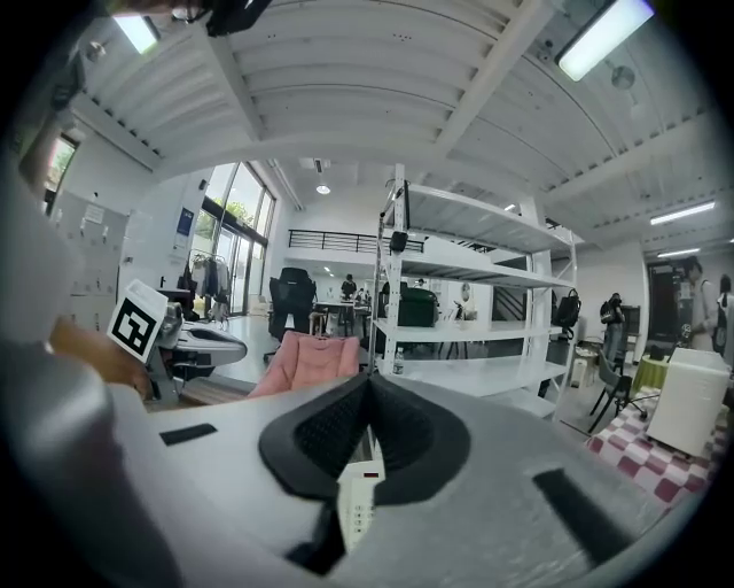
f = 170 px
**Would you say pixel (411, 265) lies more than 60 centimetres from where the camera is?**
yes

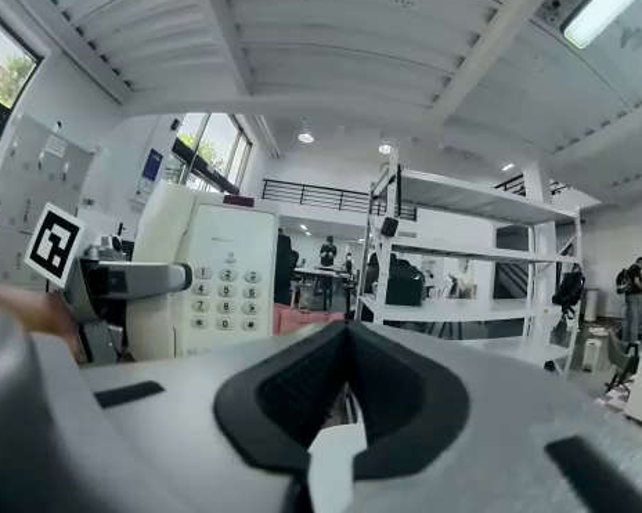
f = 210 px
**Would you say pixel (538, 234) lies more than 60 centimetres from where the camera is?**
yes

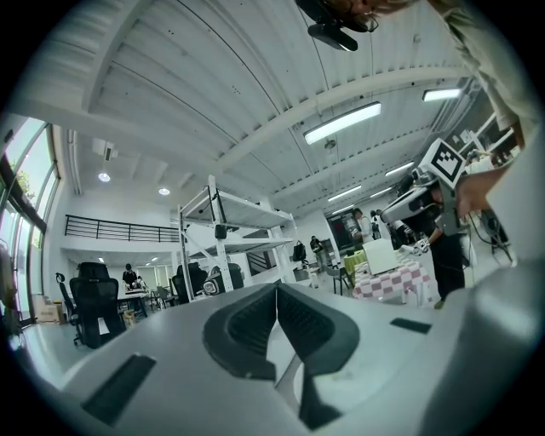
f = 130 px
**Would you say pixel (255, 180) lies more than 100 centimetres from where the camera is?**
yes

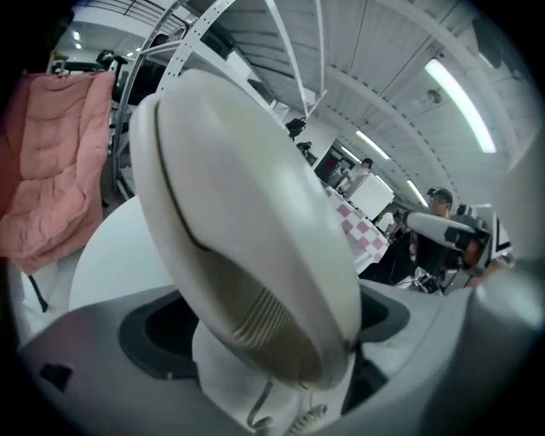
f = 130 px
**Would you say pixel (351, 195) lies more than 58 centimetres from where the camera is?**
yes

